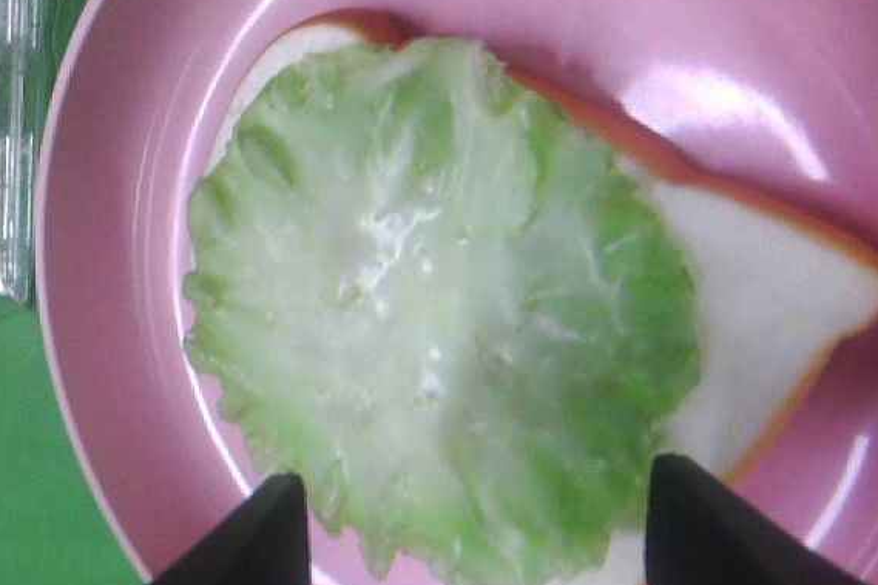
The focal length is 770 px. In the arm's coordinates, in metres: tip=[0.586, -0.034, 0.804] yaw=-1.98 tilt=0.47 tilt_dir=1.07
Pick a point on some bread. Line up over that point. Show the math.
Bread: pixel (772, 295)
Spot straight below the gripper: (537, 434)
Offset right in the image ~ 0.037 m
Offset up in the image ~ 0.030 m
Image right, in the arm's axes = (cos(yaw), sin(yaw)) = (cos(-1.98), sin(-1.98)) = (-0.398, -0.917)
Image up, in the arm's axes = (-sin(yaw), cos(yaw)) = (0.917, -0.398)
Move = offset right * image right + offset up * image up = 0.037 * (-0.398, -0.917) + 0.030 * (0.917, -0.398) = (0.013, -0.046) m
Goal = tip + move = (0.586, -0.034) + (0.013, -0.046) = (0.599, -0.080) m
Length of the move = sqrt(0.013**2 + (-0.046)**2) = 0.048 m
Lined up already (within 0.02 m)? 0.048 >= 0.02, so no
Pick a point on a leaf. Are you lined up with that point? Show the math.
Leaf: pixel (434, 303)
Spot straight below the gripper: (537, 434)
Offset right in the image ~ -0.025 m
Offset up in the image ~ 0.022 m
Image right, in the arm's axes = (cos(yaw), sin(yaw)) = (cos(-1.98), sin(-1.98)) = (-0.398, -0.917)
Image up, in the arm's axes = (-sin(yaw), cos(yaw)) = (0.917, -0.398)
Move = offset right * image right + offset up * image up = -0.025 * (-0.398, -0.917) + 0.022 * (0.917, -0.398) = (0.030, 0.014) m
Goal = tip + move = (0.586, -0.034) + (0.030, 0.014) = (0.616, -0.020) m
Length of the move = sqrt(0.030**2 + 0.014**2) = 0.033 m
Lined up (within 0.02 m)? 0.033 >= 0.02, so no
